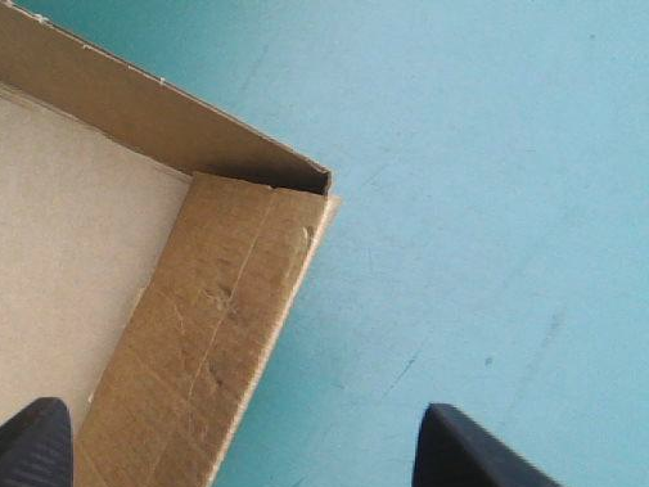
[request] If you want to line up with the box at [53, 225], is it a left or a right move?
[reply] left
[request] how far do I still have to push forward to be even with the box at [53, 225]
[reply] approximately 196 mm
